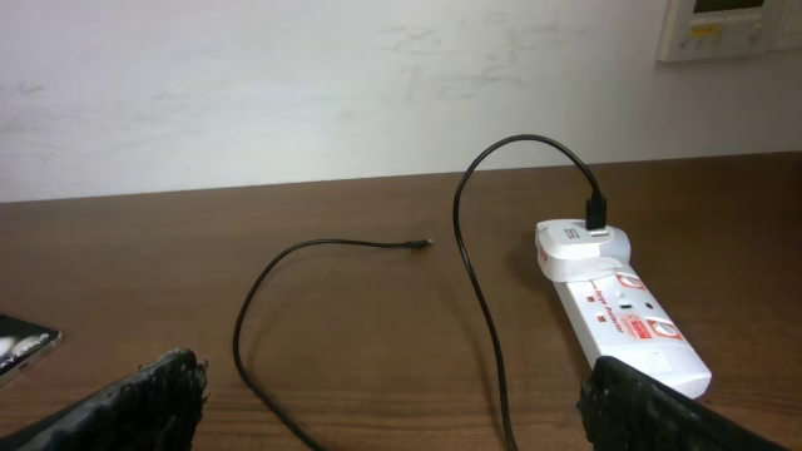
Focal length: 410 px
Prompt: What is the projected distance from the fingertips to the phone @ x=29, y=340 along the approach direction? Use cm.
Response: approx. 21.1 cm

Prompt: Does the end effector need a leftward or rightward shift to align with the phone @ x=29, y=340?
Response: left

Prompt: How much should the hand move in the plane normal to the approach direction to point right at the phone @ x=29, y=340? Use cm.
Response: left 33.0 cm, down 17.3 cm

